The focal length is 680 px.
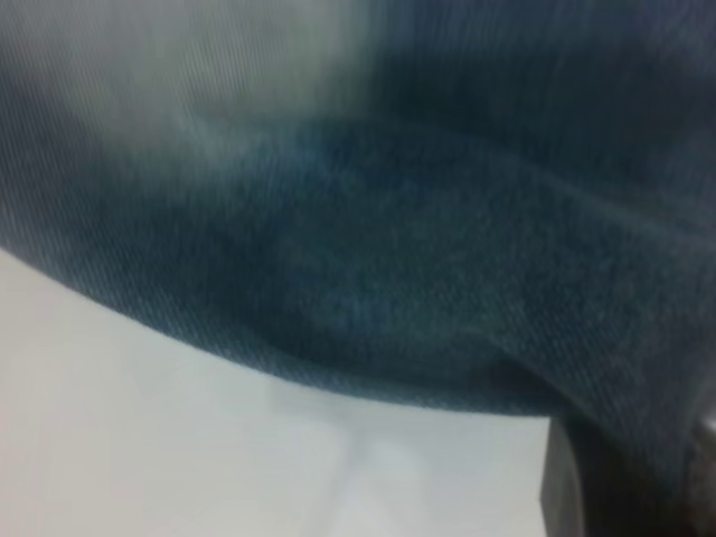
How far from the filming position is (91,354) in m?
0.224

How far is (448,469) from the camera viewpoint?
0.774 ft

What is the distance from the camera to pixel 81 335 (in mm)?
223

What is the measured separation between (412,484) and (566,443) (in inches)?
5.28

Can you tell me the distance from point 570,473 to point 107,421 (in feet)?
0.557

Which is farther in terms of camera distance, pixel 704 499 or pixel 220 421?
pixel 220 421

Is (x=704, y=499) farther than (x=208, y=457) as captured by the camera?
No

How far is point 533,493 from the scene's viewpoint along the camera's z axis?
0.780 feet

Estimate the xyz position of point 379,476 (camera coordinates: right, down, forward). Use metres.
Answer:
(0.010, 0.070, 0.236)

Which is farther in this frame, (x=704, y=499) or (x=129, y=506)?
(x=129, y=506)

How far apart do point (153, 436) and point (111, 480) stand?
2.1cm

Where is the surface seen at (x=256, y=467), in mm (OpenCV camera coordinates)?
(-32, 66, 234)

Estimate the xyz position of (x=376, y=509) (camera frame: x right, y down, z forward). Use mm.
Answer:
(9, 82, 238)

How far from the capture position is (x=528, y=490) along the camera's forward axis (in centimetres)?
23.8

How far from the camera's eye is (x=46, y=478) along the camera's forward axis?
232 mm

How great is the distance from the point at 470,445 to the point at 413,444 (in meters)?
0.020

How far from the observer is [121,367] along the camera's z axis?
0.741ft

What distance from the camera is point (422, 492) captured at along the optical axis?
0.237 meters

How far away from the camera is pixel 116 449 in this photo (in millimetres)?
231

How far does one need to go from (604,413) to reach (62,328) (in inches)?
6.79
